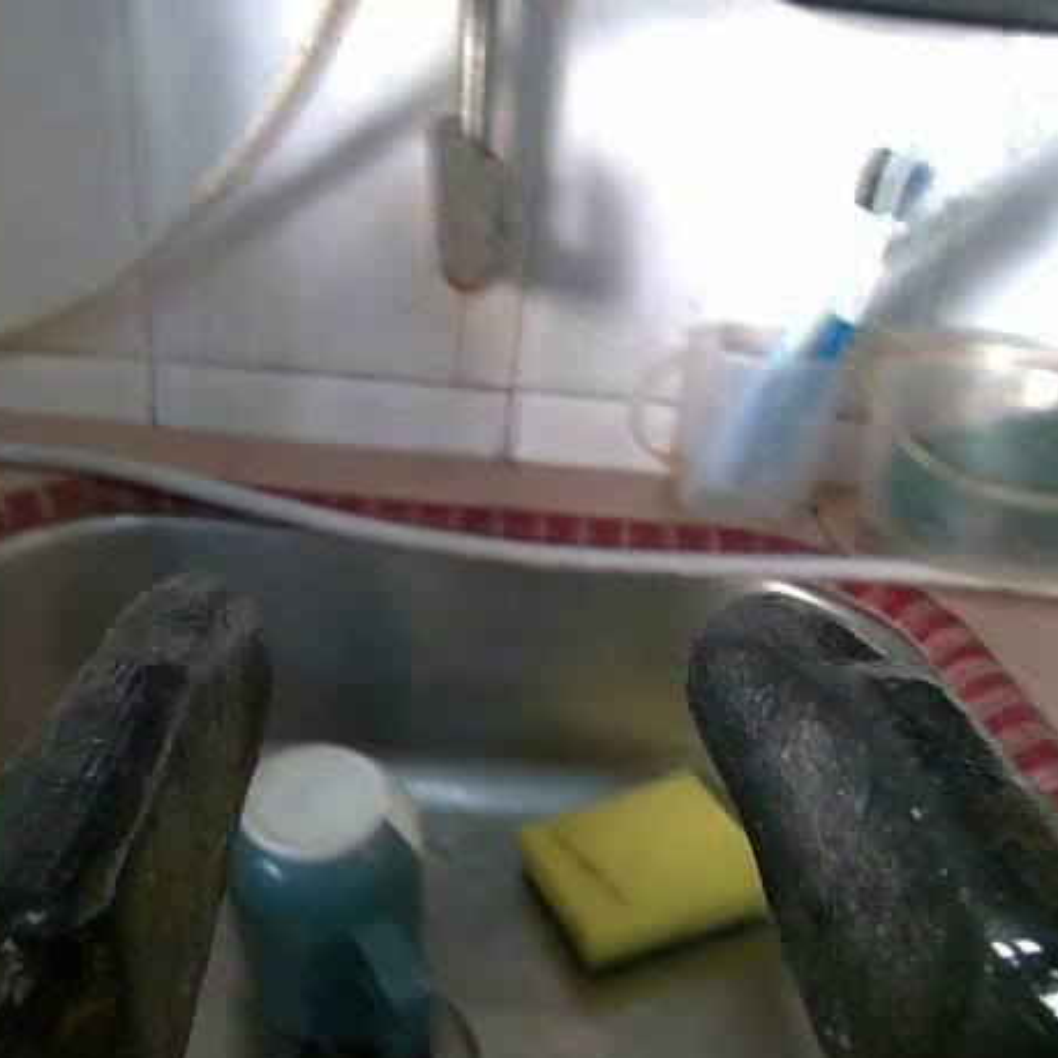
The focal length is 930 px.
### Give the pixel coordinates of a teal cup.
(331, 890)

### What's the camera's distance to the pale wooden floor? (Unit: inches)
I can't answer that: there isn't a pale wooden floor in the photo.

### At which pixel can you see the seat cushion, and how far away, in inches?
I can't see the seat cushion here.

